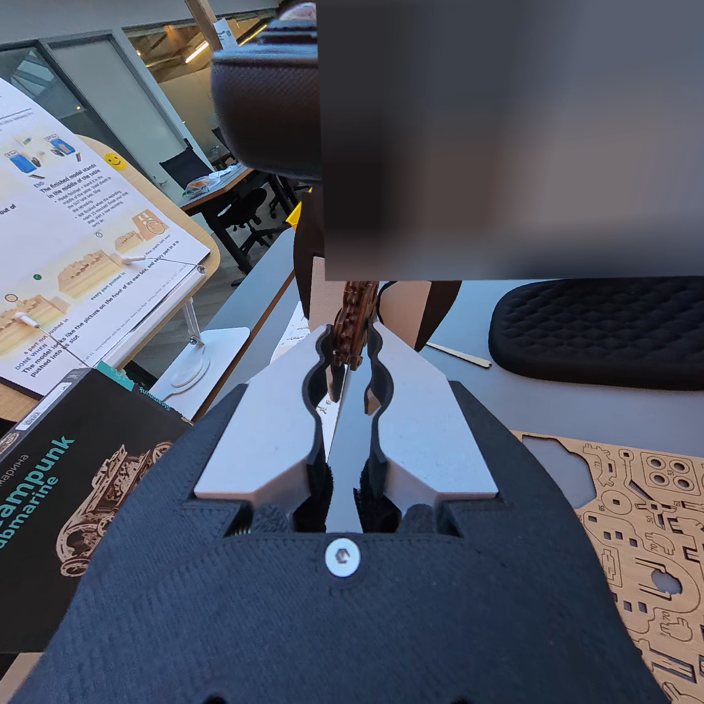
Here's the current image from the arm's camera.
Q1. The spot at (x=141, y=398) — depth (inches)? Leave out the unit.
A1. 11.7

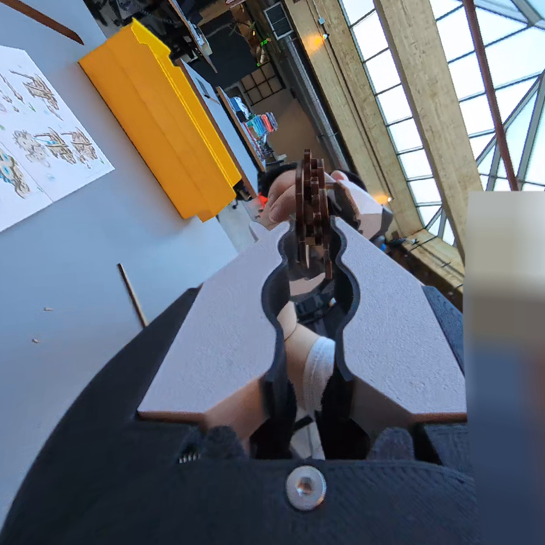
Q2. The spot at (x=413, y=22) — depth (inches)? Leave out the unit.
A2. 144.9

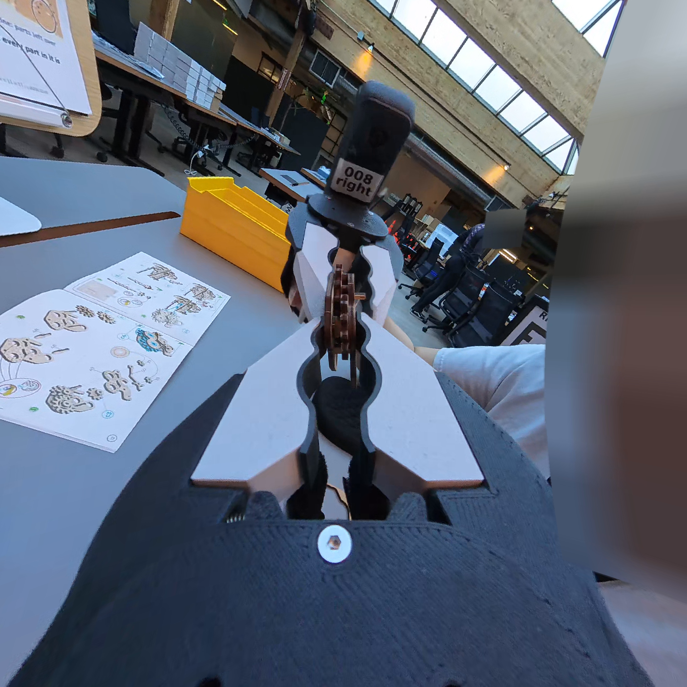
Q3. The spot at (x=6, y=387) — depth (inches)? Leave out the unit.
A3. 8.6

